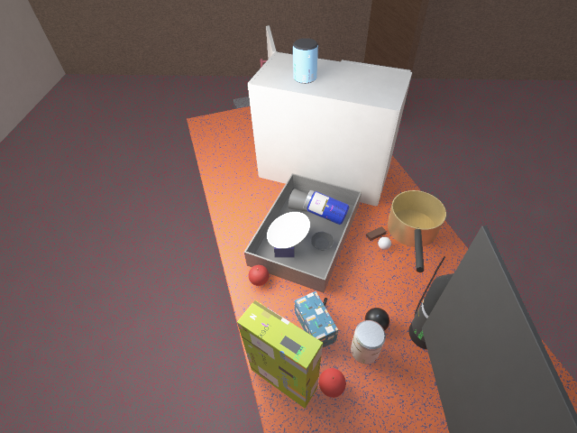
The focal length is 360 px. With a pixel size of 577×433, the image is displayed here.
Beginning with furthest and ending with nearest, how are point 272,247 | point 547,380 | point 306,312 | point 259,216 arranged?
point 259,216
point 272,247
point 306,312
point 547,380

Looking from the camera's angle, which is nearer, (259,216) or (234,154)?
(259,216)

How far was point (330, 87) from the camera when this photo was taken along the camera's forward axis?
1.110 m

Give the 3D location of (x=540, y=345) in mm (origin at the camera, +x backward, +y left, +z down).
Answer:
(-449, -311, 158)

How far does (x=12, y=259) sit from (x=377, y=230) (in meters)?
2.383

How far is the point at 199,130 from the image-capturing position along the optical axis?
1.648 meters

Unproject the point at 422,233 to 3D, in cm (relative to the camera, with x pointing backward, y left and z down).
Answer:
(-113.5, -41.7, 5.2)

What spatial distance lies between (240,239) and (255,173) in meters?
0.330

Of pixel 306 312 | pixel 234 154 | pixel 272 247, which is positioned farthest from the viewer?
pixel 234 154

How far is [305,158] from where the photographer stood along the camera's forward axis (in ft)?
4.183

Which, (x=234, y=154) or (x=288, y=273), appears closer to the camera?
(x=288, y=273)

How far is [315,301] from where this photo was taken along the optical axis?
0.987m

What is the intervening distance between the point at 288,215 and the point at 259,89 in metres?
0.405

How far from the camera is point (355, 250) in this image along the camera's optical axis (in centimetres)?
119.1

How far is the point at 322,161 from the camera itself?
4.129 ft

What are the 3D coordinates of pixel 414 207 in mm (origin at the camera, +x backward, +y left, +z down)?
(-1282, -443, -33)

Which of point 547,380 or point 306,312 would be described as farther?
point 306,312

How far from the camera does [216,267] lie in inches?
89.55

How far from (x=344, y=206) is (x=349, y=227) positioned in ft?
0.298

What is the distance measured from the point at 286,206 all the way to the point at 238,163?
0.313 m

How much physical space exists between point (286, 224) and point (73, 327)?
5.185 feet

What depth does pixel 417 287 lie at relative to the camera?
1.096 meters

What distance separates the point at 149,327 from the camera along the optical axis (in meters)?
2.023
